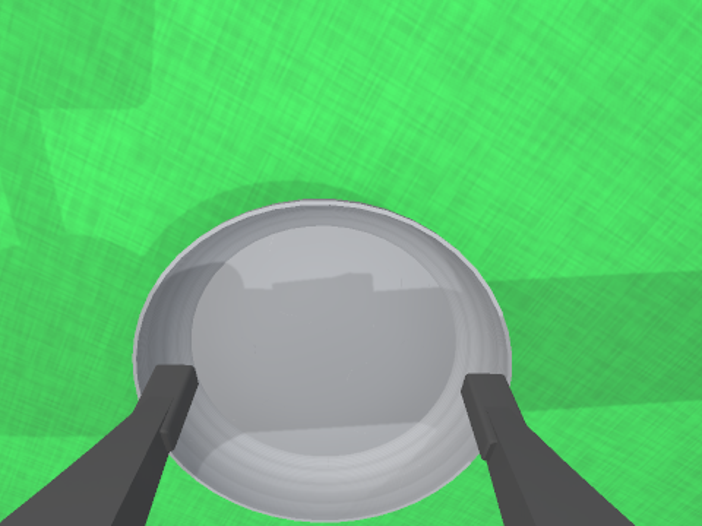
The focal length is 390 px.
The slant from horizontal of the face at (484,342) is 58°.
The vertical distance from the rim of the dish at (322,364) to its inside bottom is 2 cm.
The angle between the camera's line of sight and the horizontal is 70°.
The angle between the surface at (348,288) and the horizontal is 0°.
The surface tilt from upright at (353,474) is 42°.
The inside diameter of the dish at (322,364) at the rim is 14 cm.
